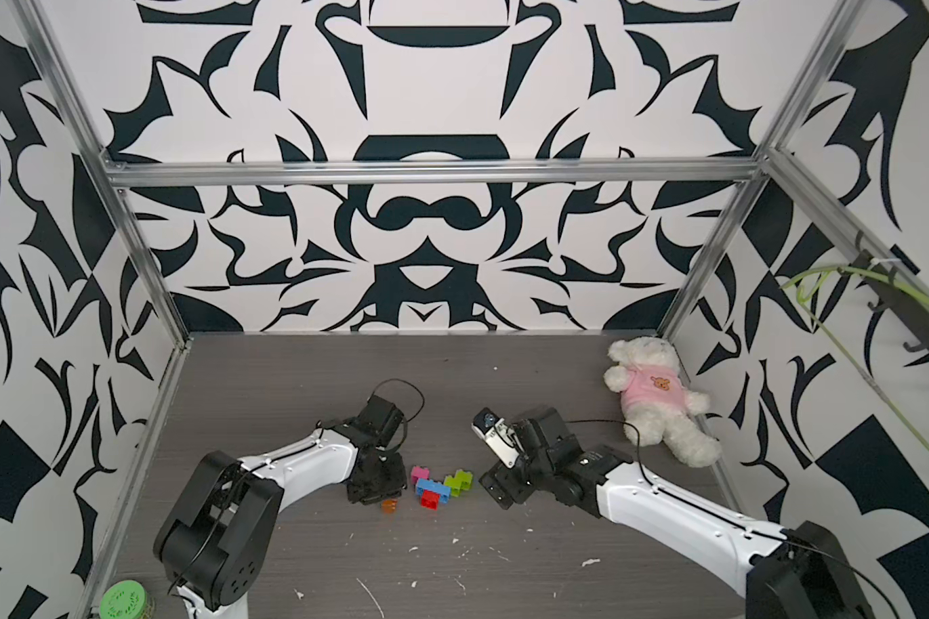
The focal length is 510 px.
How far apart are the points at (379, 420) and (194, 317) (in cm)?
67.9
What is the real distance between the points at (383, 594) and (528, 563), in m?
0.256
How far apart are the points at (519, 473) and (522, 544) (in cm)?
21.3
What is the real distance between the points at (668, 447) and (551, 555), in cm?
32.1
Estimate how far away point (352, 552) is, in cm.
90.1
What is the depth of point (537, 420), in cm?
66.8
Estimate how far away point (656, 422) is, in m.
0.919
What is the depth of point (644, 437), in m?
0.919
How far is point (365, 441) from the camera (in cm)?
70.0
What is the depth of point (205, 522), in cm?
52.2
